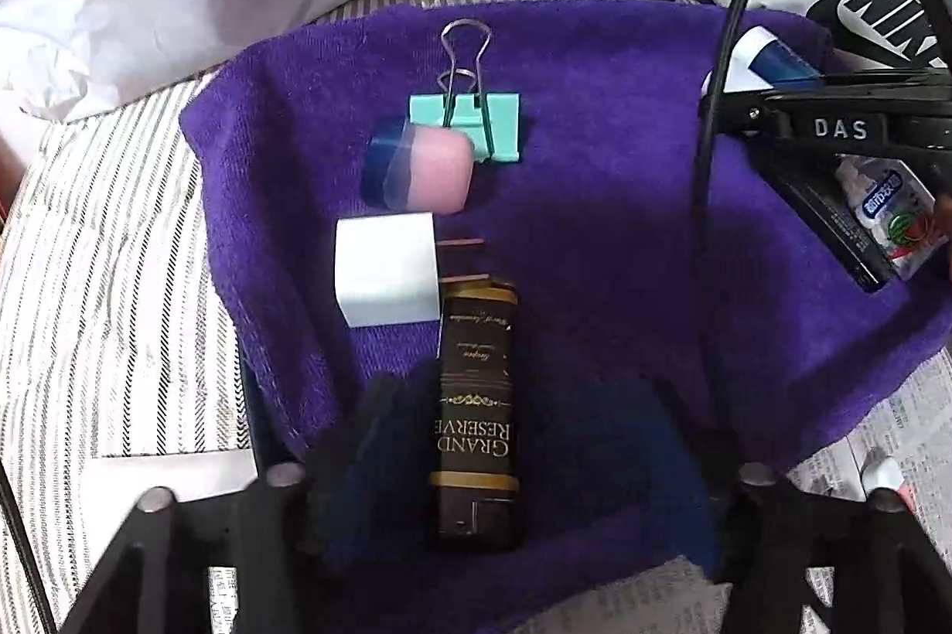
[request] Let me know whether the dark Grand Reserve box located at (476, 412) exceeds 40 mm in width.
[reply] Nope
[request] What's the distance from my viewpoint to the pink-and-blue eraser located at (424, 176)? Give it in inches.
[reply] That's 5.7 in.
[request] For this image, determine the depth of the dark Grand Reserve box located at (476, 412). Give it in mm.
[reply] Around 120 mm.
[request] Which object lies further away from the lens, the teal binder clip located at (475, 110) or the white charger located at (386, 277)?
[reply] The teal binder clip is the more distant one.
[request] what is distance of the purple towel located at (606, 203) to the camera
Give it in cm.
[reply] The purple towel located at (606, 203) sits about 17.9 cm away.
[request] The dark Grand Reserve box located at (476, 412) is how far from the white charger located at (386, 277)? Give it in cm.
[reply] Best guess: 4.3 cm.
